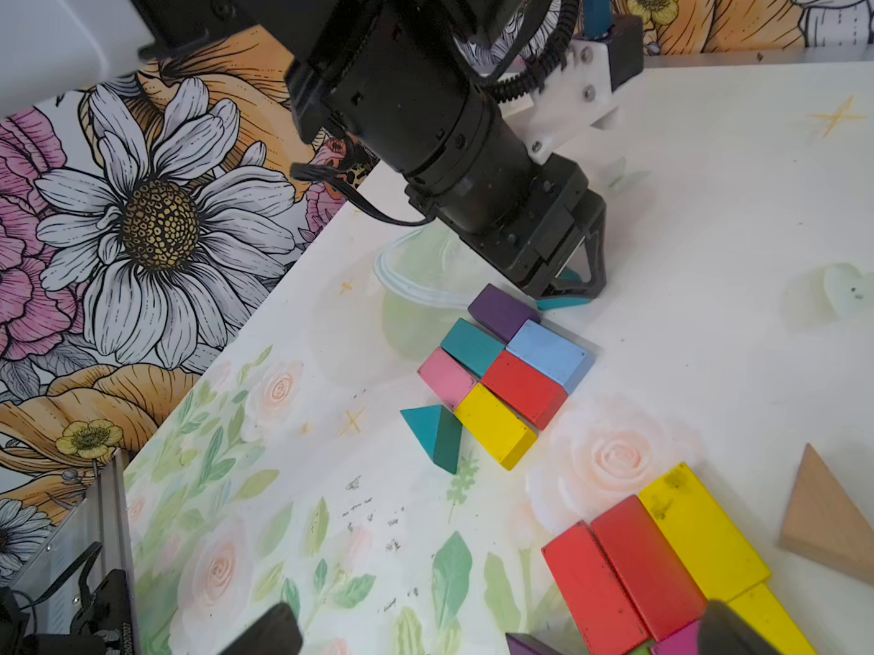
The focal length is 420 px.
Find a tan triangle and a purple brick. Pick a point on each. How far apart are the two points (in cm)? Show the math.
Tan triangle: at (827, 533), depth ≈ 16.9 cm
Purple brick: at (496, 308), depth ≈ 33.1 cm
Offset across the image ≈ 17.4 cm
Depth offset = 33.1 - 16.9 = 16.2 cm
Distance = √(offset across the image² + depth offset²) = √(17.4² + 16.2²) = 23.8 cm
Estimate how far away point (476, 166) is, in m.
0.224
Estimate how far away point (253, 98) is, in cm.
52.8
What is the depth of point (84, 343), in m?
0.512
